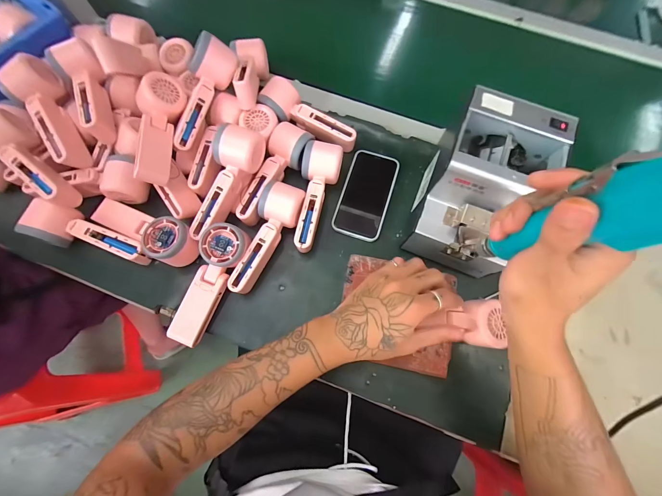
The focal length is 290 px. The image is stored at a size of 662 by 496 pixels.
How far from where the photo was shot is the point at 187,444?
0.281 meters

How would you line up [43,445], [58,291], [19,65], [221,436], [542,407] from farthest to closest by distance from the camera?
[43,445] → [58,291] → [19,65] → [221,436] → [542,407]

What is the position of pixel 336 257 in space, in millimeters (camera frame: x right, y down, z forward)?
(9, 14, 432)

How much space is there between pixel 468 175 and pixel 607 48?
55.7 centimetres

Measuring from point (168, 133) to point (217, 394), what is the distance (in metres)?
0.360

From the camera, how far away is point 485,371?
1.269 ft

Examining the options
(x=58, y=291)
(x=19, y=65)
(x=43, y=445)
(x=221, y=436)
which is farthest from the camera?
(x=43, y=445)

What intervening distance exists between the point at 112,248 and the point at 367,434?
533 millimetres

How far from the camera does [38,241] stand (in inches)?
15.59

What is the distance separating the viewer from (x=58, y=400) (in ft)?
2.362

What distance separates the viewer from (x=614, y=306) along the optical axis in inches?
16.45

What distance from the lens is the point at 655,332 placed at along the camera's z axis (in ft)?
1.315

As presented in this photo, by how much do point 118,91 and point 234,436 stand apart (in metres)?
0.498

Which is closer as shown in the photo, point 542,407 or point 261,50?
point 542,407

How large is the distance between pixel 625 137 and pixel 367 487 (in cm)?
133.8

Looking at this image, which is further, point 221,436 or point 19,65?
point 19,65

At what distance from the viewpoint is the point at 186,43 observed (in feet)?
1.505

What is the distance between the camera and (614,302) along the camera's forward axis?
1.374ft

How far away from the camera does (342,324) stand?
1.017ft

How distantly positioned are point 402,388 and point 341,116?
1.416ft

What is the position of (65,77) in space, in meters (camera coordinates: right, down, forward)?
(-0.387, -0.249, 0.418)

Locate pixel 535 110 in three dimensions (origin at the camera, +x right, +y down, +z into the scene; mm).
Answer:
(232, -156, 326)

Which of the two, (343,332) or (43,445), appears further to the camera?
(43,445)
